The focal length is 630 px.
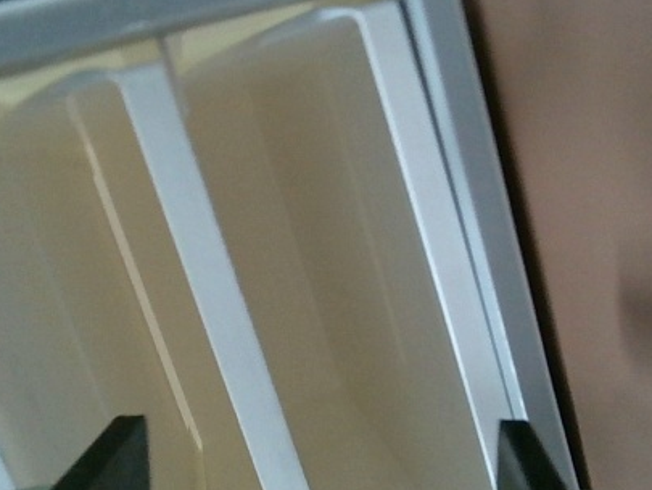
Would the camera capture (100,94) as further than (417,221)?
No

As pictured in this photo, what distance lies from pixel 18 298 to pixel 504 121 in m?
0.158

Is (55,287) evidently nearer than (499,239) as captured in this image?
No

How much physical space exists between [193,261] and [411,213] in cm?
6.6

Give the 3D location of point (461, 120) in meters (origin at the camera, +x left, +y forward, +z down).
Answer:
(-0.038, 0.173, -0.035)

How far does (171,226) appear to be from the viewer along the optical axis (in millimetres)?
163

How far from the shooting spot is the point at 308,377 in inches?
21.24

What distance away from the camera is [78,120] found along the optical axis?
0.198 m

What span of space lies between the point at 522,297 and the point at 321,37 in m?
0.097

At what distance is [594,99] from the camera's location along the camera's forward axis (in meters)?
0.134

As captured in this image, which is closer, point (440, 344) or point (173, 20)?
point (173, 20)

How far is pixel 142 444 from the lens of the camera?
0.156 metres

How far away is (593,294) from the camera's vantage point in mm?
160

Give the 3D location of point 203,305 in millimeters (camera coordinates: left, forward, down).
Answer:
(32, 167, 16)

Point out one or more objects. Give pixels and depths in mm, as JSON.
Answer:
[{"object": "drawer fronts", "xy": [229, 311], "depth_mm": 169}]

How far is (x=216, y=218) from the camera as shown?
0.166 m

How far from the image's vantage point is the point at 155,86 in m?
0.157

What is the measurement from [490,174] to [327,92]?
0.086 metres
